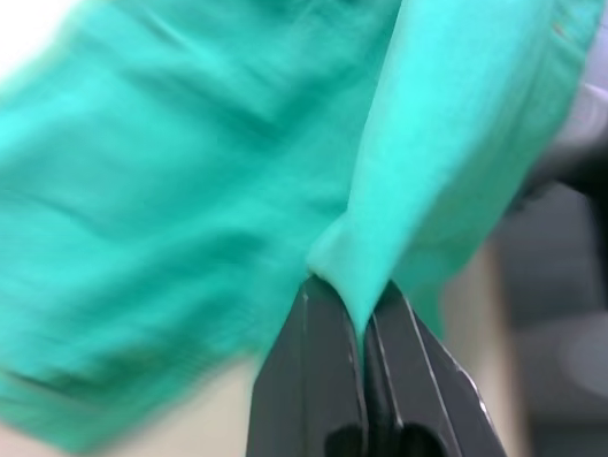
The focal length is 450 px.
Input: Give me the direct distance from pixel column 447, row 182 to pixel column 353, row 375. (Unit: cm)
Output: 3.6 centimetres.
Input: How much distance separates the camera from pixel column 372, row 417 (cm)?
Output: 6.1 centimetres.
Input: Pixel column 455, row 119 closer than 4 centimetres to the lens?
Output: No.
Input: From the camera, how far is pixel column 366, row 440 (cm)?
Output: 5.8 centimetres.
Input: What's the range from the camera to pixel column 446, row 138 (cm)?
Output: 7.5 centimetres.
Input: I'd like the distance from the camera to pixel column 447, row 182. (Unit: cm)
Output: 7.6 centimetres.
